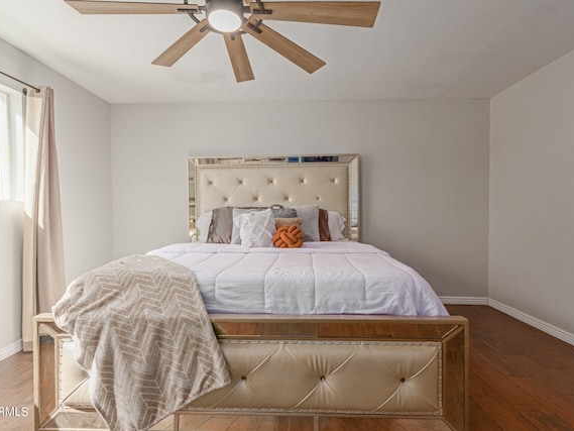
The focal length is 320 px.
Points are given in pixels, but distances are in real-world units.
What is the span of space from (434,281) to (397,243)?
0.56 meters

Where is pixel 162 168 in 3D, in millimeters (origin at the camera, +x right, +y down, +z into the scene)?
(-1403, -535, 3610)

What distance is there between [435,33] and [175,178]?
9.14 feet

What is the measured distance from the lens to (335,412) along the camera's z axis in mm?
1426

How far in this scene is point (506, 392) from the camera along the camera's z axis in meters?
1.85

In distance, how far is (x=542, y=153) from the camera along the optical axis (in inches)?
111

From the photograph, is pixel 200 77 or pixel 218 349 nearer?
pixel 218 349

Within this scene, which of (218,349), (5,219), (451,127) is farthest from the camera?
(451,127)

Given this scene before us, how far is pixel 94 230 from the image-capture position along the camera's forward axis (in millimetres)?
3304

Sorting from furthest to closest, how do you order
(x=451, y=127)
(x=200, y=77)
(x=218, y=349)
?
(x=451, y=127) → (x=200, y=77) → (x=218, y=349)

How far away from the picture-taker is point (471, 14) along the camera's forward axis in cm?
202

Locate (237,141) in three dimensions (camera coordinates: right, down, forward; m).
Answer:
(-0.55, -0.82, 3.58)

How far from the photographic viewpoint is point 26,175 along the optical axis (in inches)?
93.4

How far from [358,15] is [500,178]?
2.67 m

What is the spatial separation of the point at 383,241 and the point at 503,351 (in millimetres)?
1450

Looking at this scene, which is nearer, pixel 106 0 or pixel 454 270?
pixel 106 0

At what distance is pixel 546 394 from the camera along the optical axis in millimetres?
1839

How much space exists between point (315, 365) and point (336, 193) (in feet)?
7.43

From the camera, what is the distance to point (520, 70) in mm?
2842

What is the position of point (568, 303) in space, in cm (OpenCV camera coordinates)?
(220, 69, 257)

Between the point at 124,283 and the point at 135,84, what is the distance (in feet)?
7.73

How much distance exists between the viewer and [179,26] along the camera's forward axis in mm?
2142

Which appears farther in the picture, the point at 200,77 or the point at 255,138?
the point at 255,138
